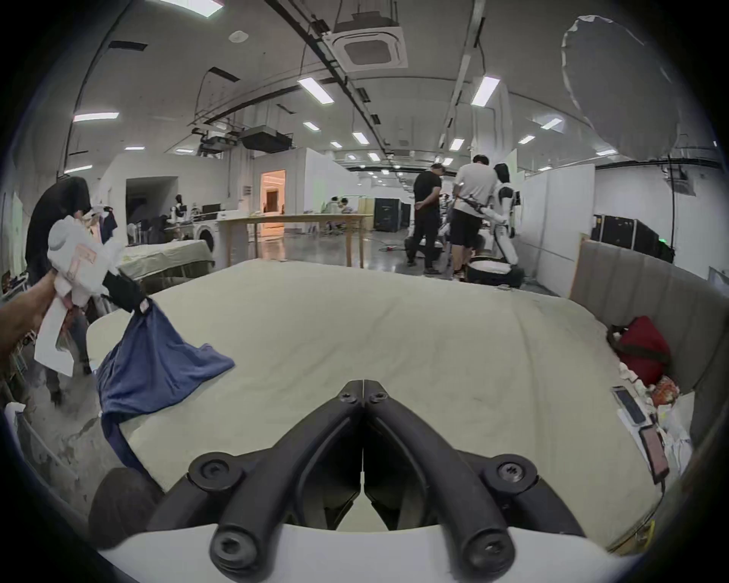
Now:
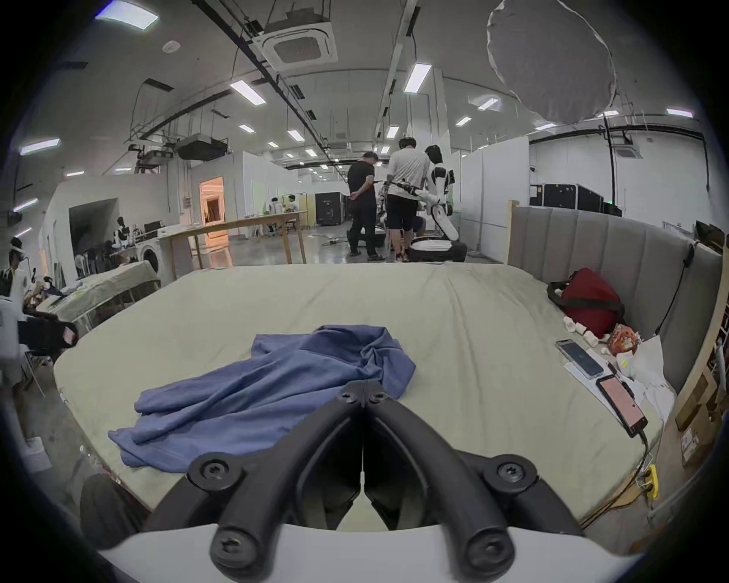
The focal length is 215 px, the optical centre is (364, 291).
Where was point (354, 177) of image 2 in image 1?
[420, 186]
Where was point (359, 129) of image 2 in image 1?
[423, 138]
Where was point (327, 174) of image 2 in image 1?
[387, 179]
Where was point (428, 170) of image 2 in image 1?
[495, 188]
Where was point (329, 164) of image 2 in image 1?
[391, 170]
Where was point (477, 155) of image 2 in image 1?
[541, 178]
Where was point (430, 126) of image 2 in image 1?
[495, 142]
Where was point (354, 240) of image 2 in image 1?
[411, 250]
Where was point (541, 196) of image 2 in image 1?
[600, 227]
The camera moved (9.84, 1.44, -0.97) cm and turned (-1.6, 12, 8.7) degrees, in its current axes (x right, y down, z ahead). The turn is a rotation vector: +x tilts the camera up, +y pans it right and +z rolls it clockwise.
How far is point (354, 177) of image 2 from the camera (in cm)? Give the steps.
Same point in image 1: (420, 186)
Lens distortion: too large to triangulate
Estimated depth: about 259.4 cm
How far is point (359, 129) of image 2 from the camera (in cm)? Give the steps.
Same point in image 1: (423, 138)
Lens distortion: too large to triangulate
Estimated depth: about 689.6 cm
